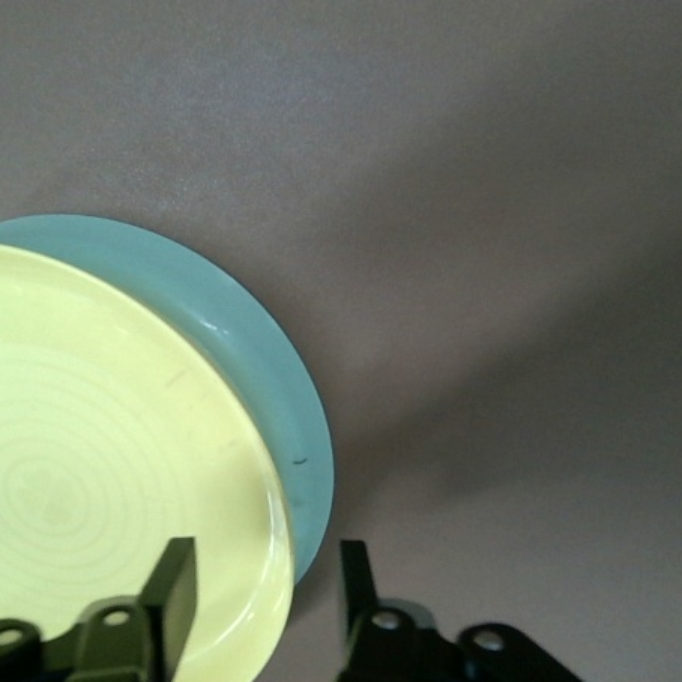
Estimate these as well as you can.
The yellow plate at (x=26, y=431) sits 4.1 in from the gripper's fingertips.
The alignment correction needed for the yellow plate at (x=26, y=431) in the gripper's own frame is 3.5 in to the left and 1.2 in up.
